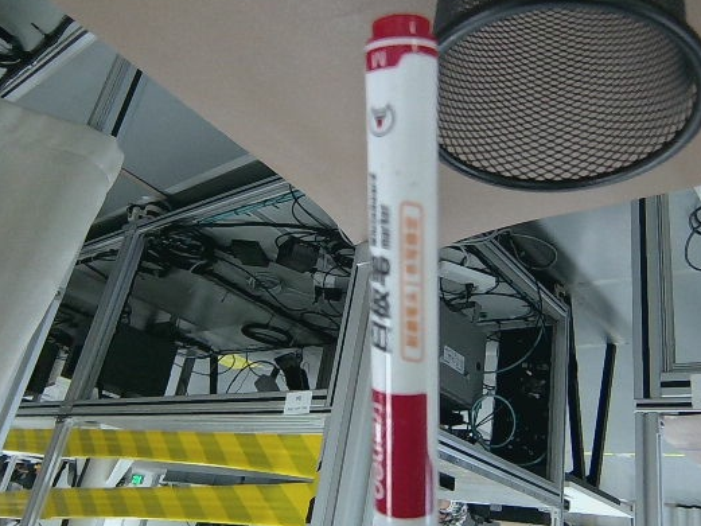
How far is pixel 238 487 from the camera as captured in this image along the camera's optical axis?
1.42 meters

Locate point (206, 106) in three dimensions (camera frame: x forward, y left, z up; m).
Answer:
(0.391, 0.089, 0.097)

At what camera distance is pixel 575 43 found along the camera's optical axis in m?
0.23

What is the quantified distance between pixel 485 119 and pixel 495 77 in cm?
1.6

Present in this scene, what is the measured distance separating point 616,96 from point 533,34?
0.128 feet

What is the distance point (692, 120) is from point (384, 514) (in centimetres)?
15.2

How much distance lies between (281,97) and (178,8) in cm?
7.5

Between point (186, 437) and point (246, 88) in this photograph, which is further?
point (186, 437)

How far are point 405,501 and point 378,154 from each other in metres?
0.07

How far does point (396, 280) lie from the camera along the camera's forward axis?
12.0cm

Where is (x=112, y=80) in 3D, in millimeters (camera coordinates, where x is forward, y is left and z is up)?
(762, 287, 220)

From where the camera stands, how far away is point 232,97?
0.38 meters

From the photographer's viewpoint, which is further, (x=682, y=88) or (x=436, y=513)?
(x=682, y=88)

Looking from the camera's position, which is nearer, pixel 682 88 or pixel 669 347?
pixel 682 88

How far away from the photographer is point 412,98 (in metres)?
0.12

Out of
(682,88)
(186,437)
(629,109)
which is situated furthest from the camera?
(186,437)

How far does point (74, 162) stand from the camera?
0.74 meters

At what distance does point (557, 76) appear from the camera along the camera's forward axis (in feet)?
0.77

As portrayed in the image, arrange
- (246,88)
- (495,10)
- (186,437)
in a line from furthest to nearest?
(186,437), (246,88), (495,10)

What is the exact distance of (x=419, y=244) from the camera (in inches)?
4.70

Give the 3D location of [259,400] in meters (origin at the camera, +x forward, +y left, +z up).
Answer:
(1.492, 0.218, -0.328)

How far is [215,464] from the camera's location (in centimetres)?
152.7

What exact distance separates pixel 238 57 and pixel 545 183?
0.19 meters
